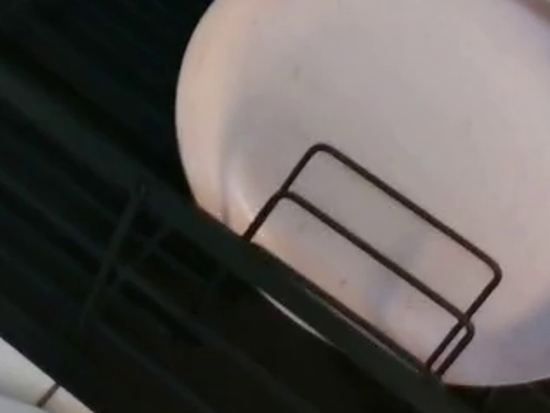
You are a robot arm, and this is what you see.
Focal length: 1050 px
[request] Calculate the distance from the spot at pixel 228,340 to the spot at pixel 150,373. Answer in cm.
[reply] Close to 3.6 cm.
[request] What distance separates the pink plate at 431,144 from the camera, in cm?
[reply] Somewhere near 37.6 cm.
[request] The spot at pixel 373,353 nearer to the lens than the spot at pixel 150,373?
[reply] yes
